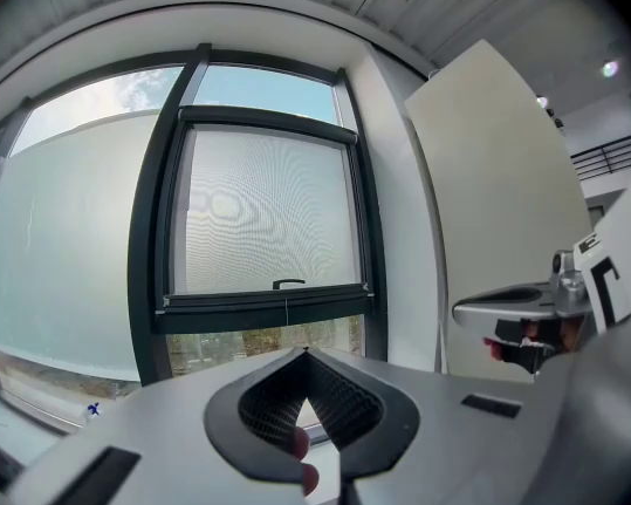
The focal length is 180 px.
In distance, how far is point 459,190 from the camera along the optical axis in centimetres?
44.7

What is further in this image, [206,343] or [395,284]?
[395,284]

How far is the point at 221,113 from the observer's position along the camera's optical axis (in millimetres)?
590

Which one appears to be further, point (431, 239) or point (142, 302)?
point (431, 239)

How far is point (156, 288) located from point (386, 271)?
0.890m

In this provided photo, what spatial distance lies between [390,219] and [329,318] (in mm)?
491

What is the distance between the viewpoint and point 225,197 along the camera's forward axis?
2.127ft

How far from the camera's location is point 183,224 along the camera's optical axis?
56.7 centimetres

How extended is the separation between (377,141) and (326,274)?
2.305 ft

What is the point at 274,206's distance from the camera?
2.377 feet

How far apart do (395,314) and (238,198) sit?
0.813 m

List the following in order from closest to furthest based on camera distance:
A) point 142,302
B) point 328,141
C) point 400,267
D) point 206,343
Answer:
point 142,302, point 206,343, point 400,267, point 328,141

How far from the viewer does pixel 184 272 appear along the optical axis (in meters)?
0.545

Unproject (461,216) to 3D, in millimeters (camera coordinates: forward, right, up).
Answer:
(447, 435, 114)

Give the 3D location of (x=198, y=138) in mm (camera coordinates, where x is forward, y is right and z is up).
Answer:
(631, -511, 520)

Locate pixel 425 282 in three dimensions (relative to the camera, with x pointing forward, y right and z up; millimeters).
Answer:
(569, 390, -102)

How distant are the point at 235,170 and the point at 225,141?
170 millimetres

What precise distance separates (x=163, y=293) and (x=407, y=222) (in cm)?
90.7

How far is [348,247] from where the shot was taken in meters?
0.839

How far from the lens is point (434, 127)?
1.618ft

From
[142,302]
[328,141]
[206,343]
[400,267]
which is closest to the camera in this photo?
[142,302]

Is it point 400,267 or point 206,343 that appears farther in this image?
point 400,267

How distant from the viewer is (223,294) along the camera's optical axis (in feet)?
1.779
